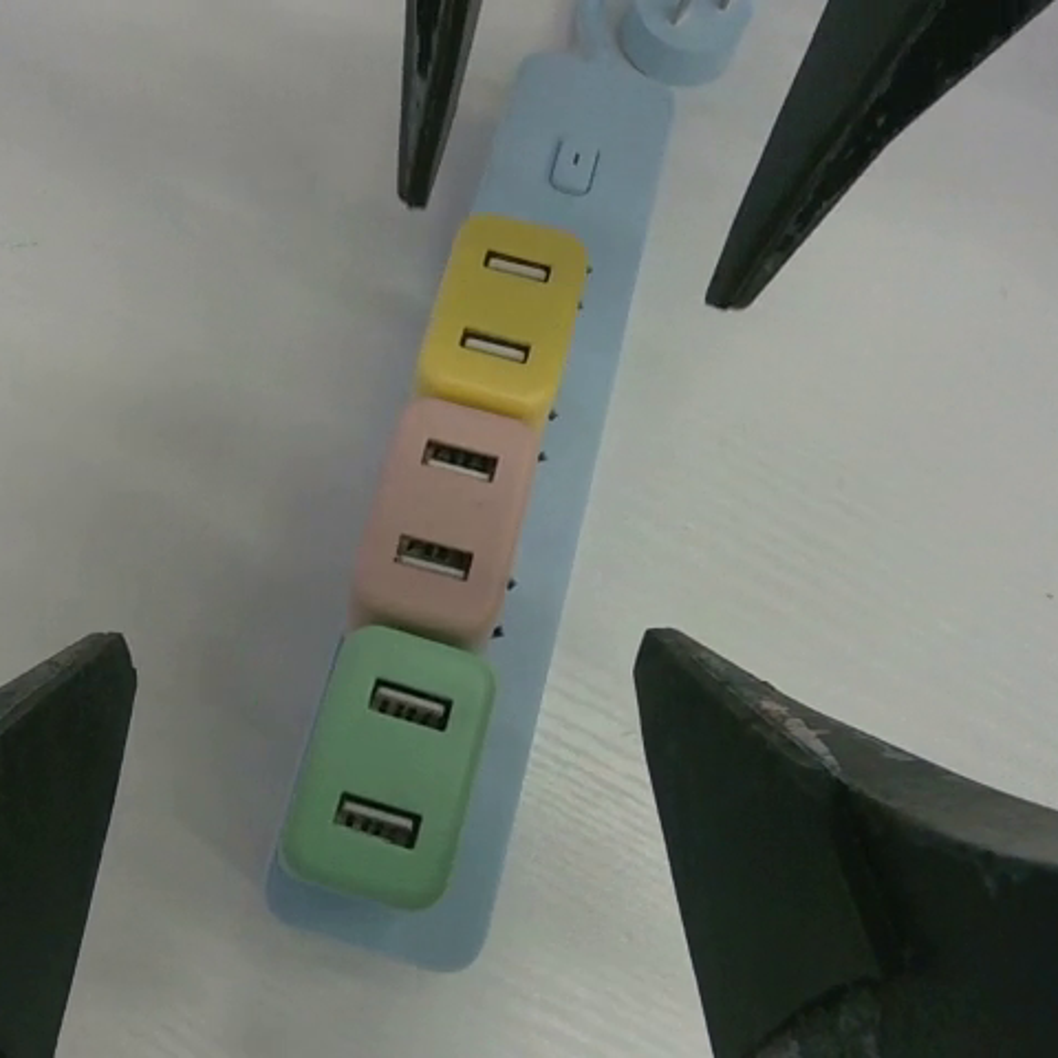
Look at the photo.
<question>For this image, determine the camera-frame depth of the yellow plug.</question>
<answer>Approx. 17 centimetres</answer>
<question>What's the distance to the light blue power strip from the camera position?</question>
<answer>Approx. 25 centimetres</answer>
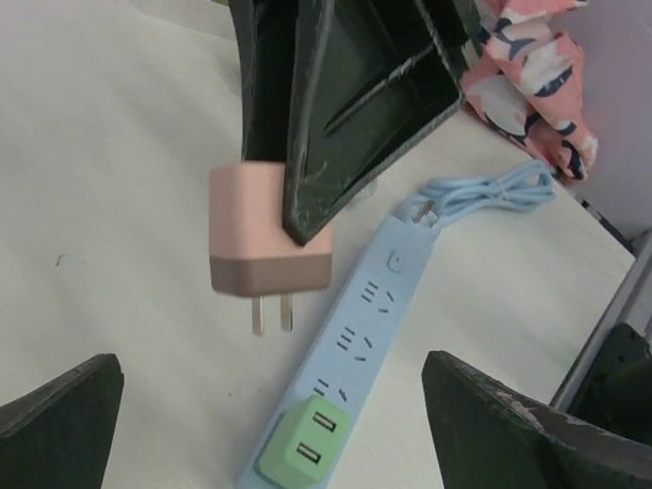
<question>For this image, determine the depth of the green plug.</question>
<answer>Approx. 25 centimetres</answer>
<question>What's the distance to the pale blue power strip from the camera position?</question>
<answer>Approx. 33 centimetres</answer>
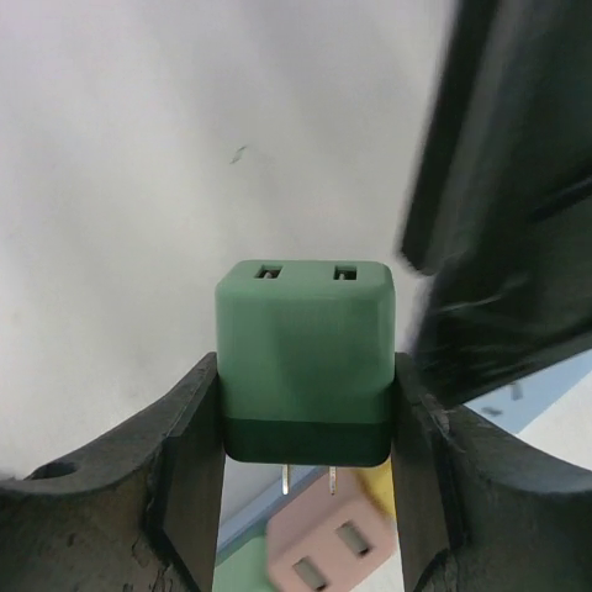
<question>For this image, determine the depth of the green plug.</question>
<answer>Approx. 11 centimetres</answer>
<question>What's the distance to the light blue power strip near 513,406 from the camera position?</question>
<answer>Approx. 22 centimetres</answer>
